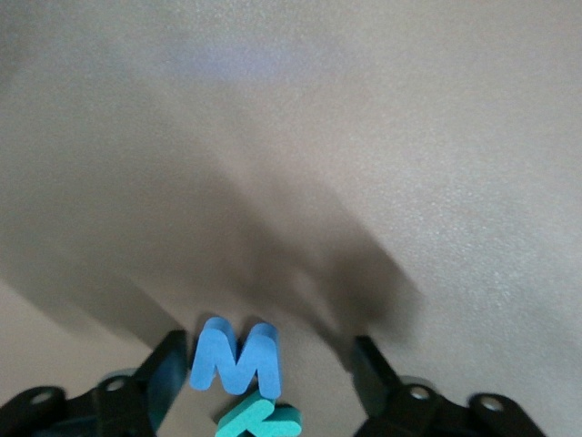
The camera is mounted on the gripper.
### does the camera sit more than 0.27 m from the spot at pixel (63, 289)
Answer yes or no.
No.

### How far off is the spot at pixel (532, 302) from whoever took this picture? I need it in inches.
Depth: 5.3 in.

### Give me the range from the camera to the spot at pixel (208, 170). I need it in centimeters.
12.6 cm.

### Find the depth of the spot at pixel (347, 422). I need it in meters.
It's about 0.158 m away.

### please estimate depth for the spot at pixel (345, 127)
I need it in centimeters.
That's 11.9 cm.

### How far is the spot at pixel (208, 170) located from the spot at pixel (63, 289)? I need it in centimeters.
Around 8.1 cm, point to point.

